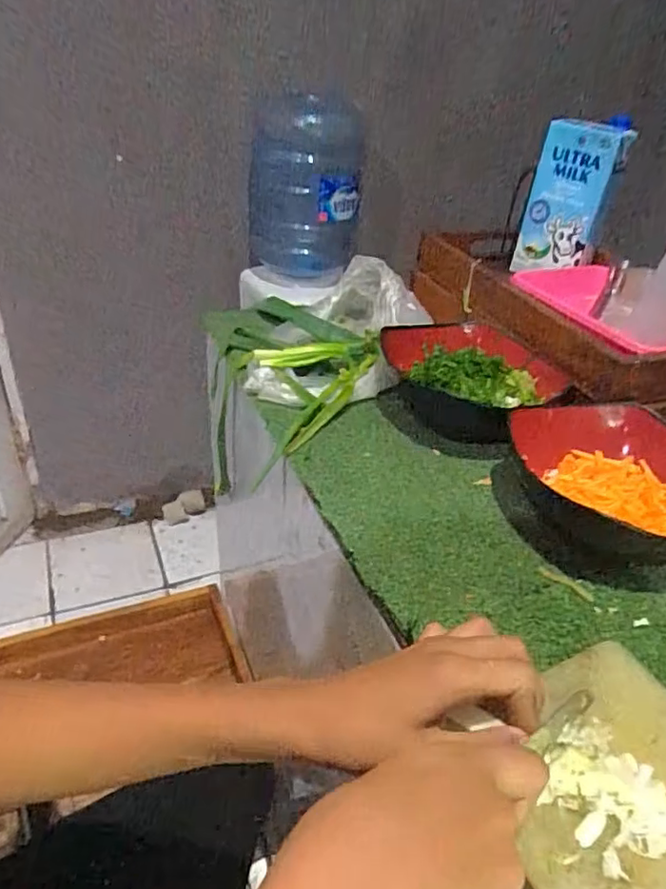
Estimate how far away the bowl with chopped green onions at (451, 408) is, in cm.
65.2
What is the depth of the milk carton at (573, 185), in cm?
82.5
